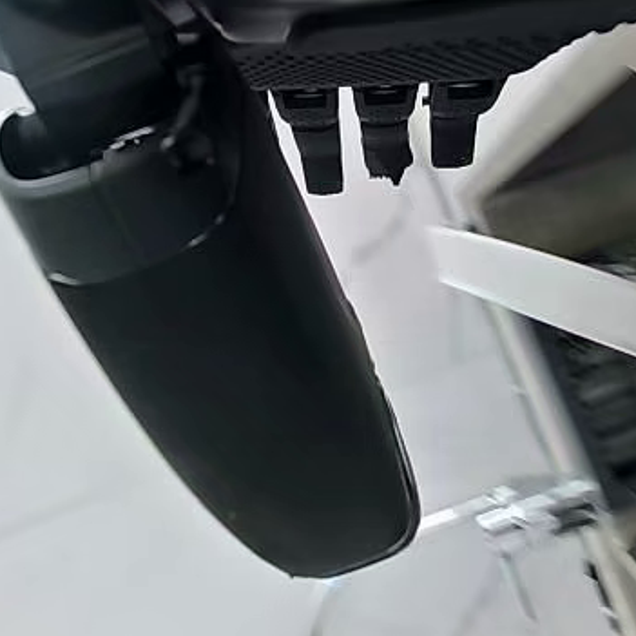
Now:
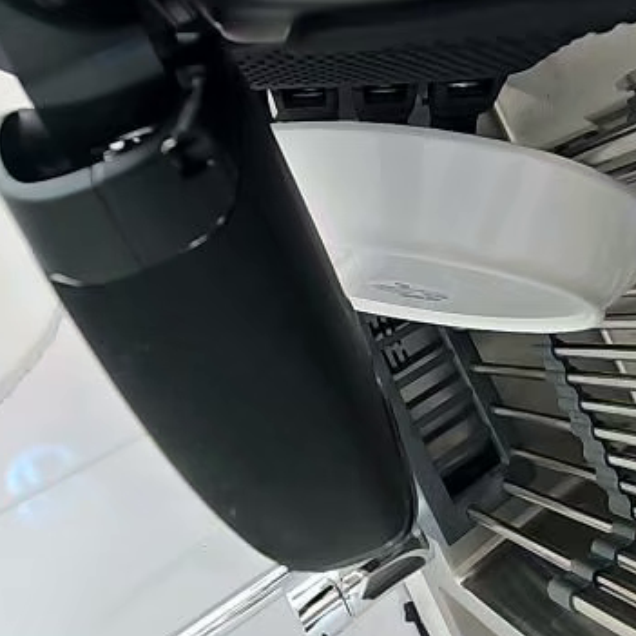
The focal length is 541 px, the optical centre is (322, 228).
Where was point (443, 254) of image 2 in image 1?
[560, 314]
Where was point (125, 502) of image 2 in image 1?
hidden
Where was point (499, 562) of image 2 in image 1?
out of view
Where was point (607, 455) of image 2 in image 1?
out of view
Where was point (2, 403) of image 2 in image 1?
hidden
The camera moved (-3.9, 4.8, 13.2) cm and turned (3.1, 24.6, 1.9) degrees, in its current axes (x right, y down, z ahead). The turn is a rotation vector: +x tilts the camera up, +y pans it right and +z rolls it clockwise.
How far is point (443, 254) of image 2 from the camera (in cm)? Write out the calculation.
Match in image 1: (560, 314)
Lens distortion: small
Corrected for the turn = (560, 314) rotated by (-3.1, -24.6, -1.9) degrees = (318, 332)
Shift in x = 318 - 443 = -125 px
Pixels from centre = 318 - 322 = -4 px
Depth = (focal length × move right - pixels from centre × move ahead) / shift = (541 × (-3.9) - (-4) × 13.2) / (-125) = (-2109.9 - (-52.8)) / (-125) = -2057.1 / (-125) = 16.5 cm
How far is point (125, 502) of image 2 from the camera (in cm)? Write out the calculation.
Match in image 1: hidden, so can't triangulate
Estimated depth ≈ 41.0 cm
